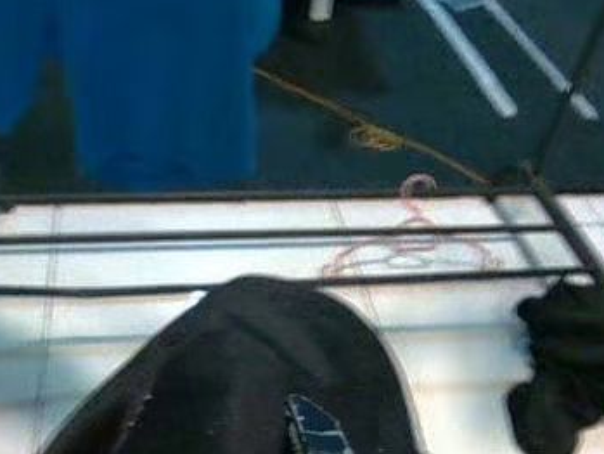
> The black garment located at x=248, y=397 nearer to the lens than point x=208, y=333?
yep
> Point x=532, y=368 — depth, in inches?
approx. 44.1 inches
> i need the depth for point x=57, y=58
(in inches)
approx. 28.7 inches
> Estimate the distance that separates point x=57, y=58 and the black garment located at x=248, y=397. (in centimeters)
approx. 70.5 centimeters
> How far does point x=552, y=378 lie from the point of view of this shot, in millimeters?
approx. 1064 millimeters
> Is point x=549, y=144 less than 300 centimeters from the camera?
yep
